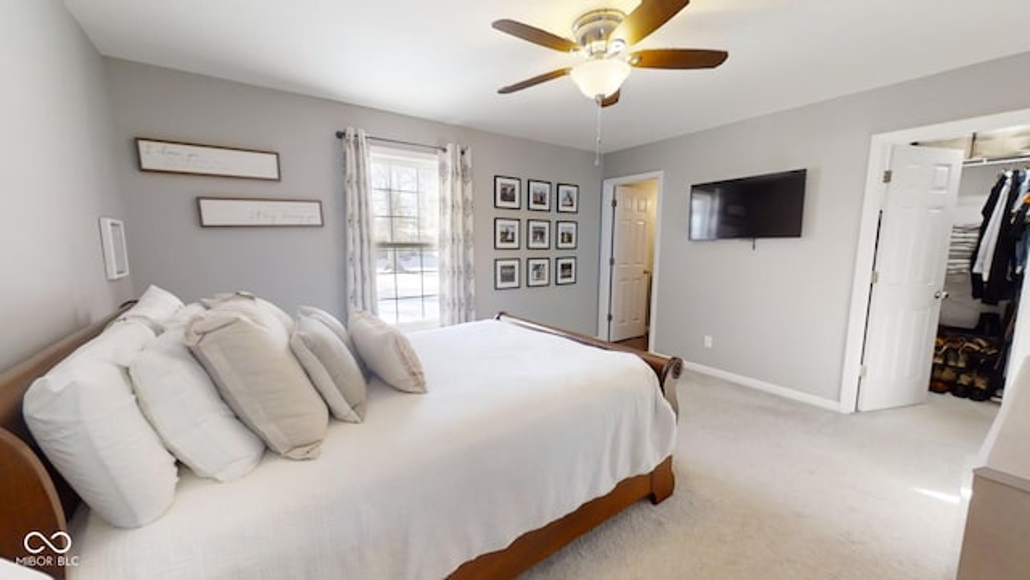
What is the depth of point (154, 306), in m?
1.59
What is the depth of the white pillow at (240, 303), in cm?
164.0
